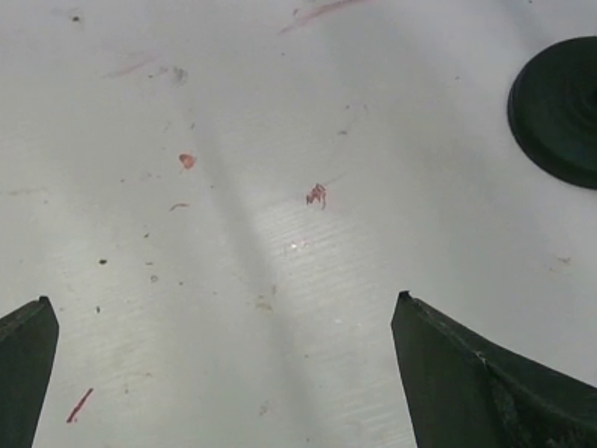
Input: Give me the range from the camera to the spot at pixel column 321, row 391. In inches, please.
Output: 13.3
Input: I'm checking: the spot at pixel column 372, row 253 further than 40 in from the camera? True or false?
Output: False
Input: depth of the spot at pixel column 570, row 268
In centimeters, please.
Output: 36.3
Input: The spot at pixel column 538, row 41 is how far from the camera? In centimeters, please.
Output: 43.0
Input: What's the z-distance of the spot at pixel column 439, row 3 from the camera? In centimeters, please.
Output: 44.8
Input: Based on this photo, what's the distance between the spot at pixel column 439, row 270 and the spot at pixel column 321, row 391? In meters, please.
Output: 0.102
